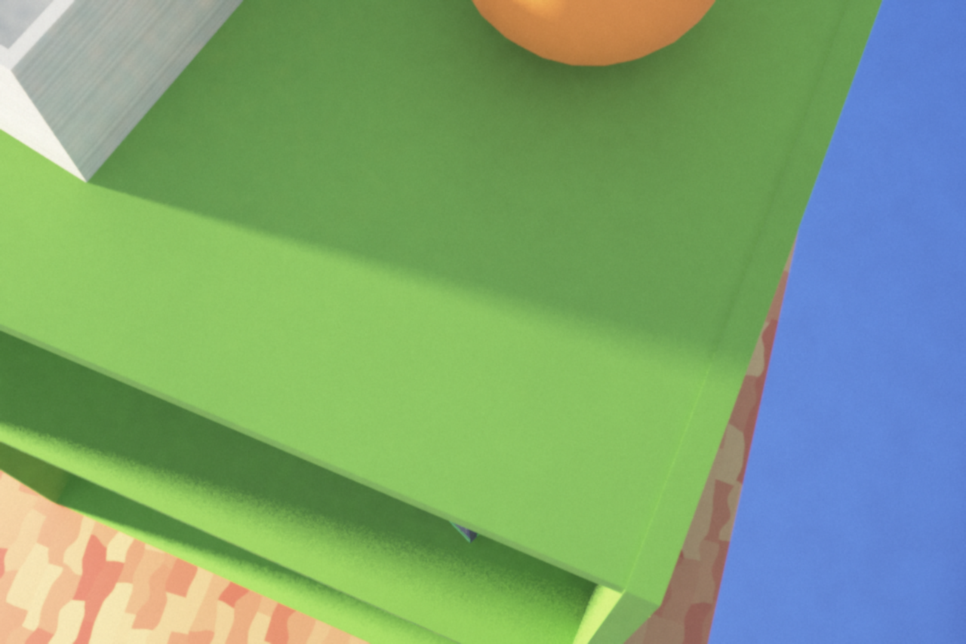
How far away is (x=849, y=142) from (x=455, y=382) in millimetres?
1562

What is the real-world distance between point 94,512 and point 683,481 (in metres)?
0.60

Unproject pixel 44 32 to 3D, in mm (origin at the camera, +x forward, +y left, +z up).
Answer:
(222, 82, 54)

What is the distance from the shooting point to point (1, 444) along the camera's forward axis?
66.7 centimetres

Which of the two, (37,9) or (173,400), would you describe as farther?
(37,9)

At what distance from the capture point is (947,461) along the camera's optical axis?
152.4 cm

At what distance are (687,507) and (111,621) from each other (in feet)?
1.96

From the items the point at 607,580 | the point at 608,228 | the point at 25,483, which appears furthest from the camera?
the point at 25,483

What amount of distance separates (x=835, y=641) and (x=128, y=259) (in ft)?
4.44

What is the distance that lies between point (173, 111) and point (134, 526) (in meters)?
0.54

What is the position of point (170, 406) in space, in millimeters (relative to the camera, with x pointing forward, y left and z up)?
(513, 135, -36)

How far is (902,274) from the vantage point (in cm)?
161.7

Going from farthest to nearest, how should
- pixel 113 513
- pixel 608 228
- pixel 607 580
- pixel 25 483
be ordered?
1. pixel 113 513
2. pixel 25 483
3. pixel 608 228
4. pixel 607 580

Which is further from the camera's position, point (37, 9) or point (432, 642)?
point (432, 642)

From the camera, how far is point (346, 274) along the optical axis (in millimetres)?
252

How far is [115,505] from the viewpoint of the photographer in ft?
2.50

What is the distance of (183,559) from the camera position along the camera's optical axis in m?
0.75

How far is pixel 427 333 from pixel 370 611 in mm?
523

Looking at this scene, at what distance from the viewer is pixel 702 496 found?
0.77 metres

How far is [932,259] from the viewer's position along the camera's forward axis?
1.62m

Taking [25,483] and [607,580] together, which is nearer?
[607,580]

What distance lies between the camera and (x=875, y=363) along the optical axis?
1.57 metres

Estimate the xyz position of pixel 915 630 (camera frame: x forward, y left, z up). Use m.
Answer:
(1.449, -0.527, -0.376)
